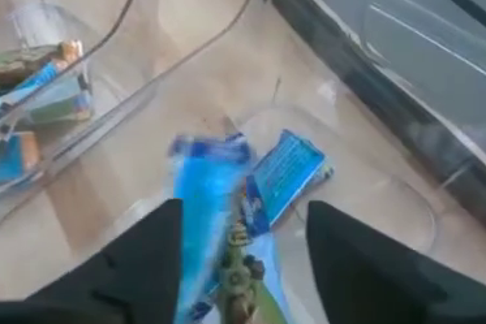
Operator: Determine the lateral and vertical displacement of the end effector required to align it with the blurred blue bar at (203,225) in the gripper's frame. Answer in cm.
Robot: The gripper should go 1.2cm to the left and 6.4cm down.
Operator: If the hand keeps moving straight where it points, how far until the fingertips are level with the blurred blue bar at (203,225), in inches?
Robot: That'd be 3.8in.
